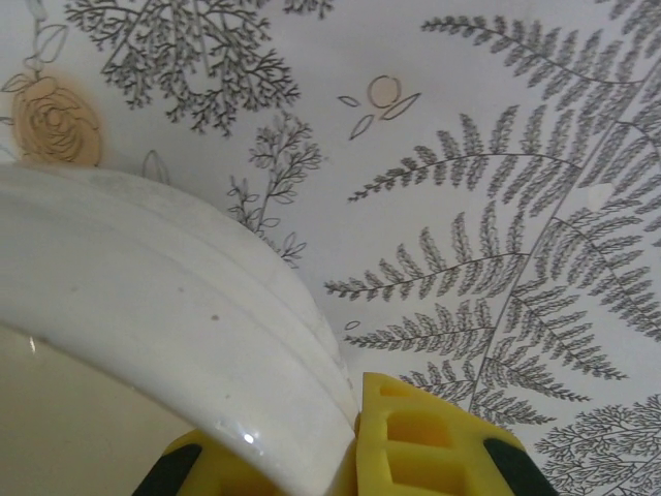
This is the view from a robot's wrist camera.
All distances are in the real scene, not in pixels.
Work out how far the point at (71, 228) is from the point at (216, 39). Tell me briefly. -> Approximately 2.4in.
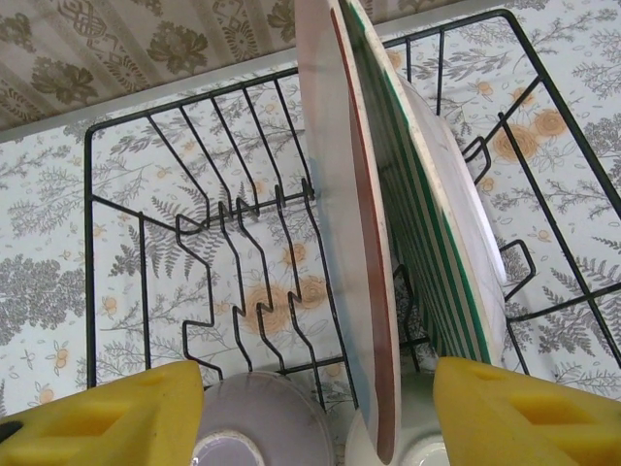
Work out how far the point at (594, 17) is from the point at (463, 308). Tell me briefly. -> Approximately 17.9in.
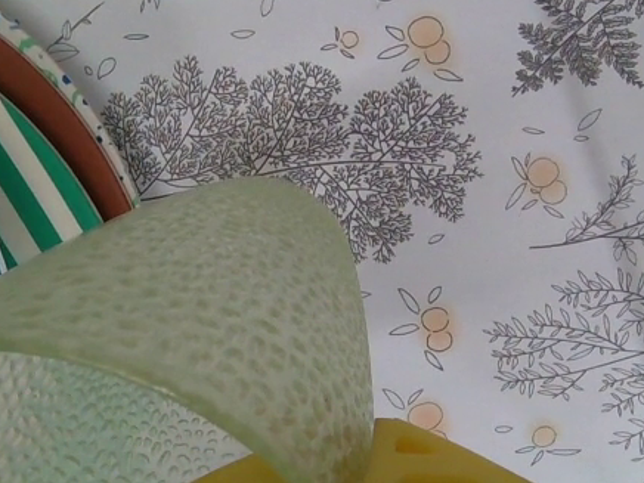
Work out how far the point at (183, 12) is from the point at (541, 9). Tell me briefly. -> Approximately 4.6in.
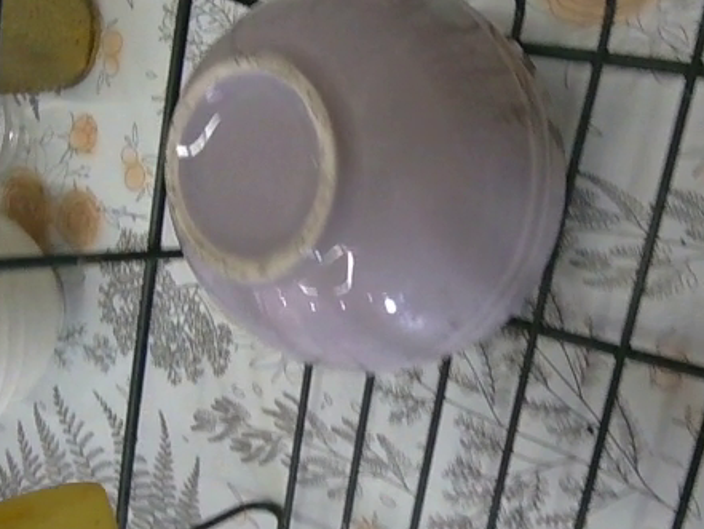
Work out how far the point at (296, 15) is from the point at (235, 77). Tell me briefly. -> Approximately 0.8in.
